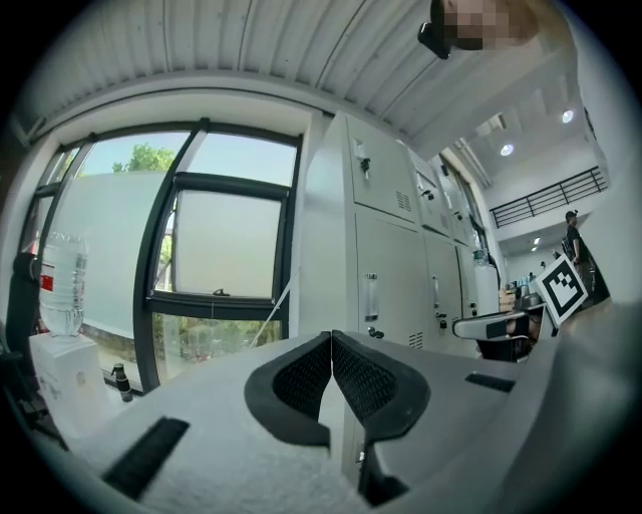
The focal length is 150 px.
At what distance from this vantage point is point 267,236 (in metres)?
1.05

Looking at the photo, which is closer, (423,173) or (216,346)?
(423,173)

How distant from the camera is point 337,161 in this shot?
1.345 feet

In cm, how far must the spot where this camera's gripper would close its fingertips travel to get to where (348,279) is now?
20.8

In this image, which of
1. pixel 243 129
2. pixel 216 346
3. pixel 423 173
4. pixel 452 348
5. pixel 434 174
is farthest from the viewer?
pixel 243 129

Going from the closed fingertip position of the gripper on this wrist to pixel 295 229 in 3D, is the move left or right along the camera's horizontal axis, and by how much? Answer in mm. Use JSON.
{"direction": "left", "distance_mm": 191}

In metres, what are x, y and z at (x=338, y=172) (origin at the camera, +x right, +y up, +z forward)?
(0.040, 0.241, 0.397)

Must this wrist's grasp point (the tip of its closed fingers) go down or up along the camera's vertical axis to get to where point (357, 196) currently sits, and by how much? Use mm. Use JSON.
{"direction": "up", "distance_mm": 211}

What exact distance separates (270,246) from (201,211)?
1.886 ft

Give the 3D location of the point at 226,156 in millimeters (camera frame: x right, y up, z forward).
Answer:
(-814, 838, 992)

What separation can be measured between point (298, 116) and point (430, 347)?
1715 mm

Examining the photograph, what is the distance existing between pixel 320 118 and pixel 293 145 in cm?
35.2

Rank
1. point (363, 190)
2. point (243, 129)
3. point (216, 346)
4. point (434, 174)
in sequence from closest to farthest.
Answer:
point (363, 190) → point (434, 174) → point (216, 346) → point (243, 129)

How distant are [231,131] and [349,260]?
1602mm

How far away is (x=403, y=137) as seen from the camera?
53.49 inches

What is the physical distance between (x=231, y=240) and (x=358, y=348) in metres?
1.11

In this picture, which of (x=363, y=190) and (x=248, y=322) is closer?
(x=363, y=190)

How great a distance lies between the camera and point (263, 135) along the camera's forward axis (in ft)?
3.65

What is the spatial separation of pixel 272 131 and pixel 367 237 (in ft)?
4.90

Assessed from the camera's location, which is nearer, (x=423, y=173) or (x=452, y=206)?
(x=423, y=173)

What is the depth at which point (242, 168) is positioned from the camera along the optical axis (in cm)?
102.9

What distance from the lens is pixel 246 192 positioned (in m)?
0.97

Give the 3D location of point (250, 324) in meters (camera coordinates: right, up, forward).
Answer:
(-0.491, -0.450, 0.899)

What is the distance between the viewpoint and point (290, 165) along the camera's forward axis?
119.3 cm

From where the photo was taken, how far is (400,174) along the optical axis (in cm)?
48.7

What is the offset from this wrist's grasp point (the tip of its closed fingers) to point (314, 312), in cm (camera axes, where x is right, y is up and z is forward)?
(-3.9, -12.4, 35.5)

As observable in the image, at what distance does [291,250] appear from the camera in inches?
37.25
